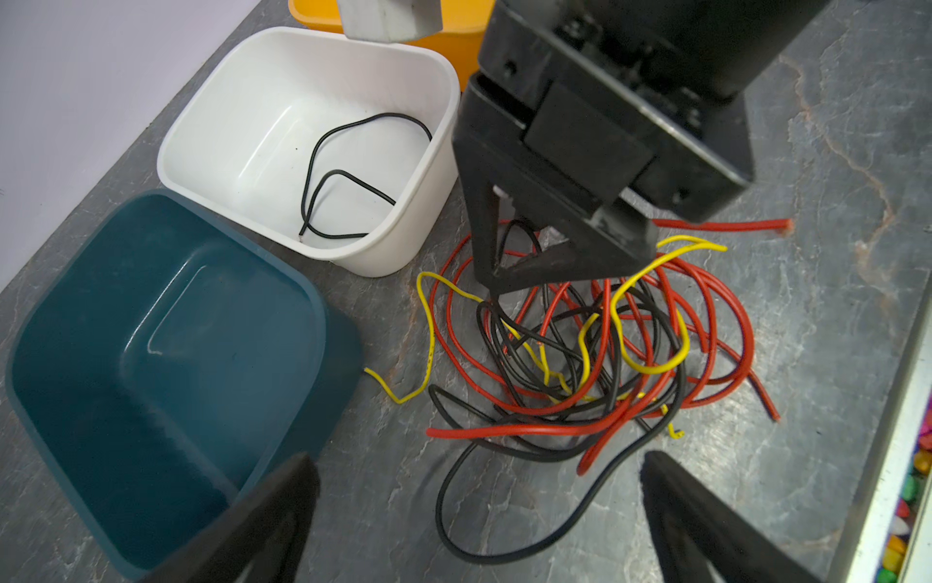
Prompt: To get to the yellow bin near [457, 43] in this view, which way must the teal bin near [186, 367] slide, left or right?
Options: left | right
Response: right

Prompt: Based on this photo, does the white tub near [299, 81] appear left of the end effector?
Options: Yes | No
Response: Yes

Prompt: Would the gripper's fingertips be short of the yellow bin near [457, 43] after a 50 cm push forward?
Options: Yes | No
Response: No

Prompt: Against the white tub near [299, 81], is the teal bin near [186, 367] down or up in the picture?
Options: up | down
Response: down

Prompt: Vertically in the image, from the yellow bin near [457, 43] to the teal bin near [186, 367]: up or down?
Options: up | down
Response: down

